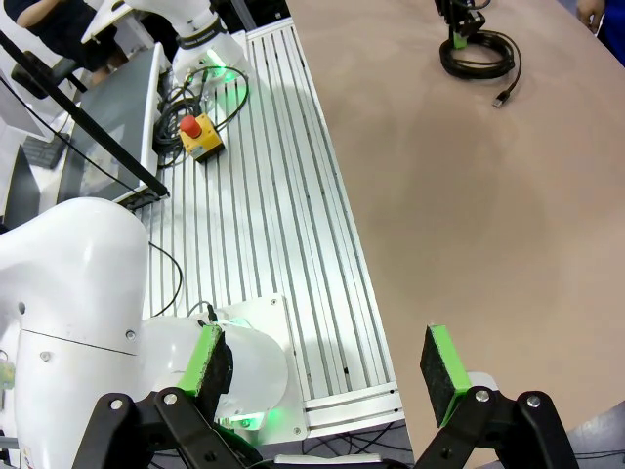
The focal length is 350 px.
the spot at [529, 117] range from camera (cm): 43
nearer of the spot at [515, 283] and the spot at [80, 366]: spot at [80, 366]
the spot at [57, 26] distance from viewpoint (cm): 158
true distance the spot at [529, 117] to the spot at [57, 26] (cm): 268
